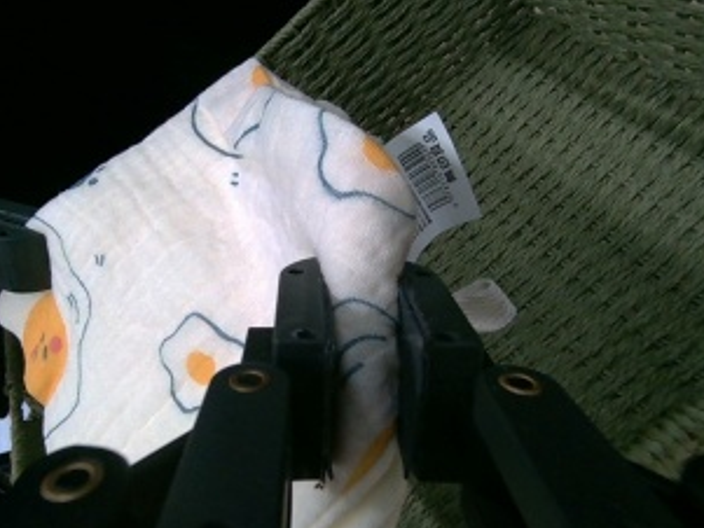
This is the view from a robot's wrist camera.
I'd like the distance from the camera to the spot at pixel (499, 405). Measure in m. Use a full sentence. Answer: The z-distance from the camera to the spot at pixel (499, 405) is 0.066m.
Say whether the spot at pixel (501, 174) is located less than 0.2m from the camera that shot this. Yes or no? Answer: No.
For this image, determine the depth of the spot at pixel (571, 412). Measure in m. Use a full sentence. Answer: Seen from the camera, the spot at pixel (571, 412) lies at a depth of 0.065m.
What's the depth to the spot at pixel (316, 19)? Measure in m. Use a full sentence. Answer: Relative to the camera, the spot at pixel (316, 19) sits at a depth of 0.282m.
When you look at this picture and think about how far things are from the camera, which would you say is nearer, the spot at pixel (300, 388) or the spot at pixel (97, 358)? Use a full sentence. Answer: Of the spot at pixel (300, 388) and the spot at pixel (97, 358), the camera is closer to the spot at pixel (300, 388).
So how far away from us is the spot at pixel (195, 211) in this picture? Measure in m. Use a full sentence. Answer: From the viewpoint of this photo, the spot at pixel (195, 211) is 0.153m away.
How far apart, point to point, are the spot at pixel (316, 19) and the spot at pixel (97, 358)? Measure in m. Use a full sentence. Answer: The spot at pixel (316, 19) and the spot at pixel (97, 358) are 0.219m apart.
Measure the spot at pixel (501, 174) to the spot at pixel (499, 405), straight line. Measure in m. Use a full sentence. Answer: The spot at pixel (499, 405) lies at a distance from the spot at pixel (501, 174) of about 0.267m.
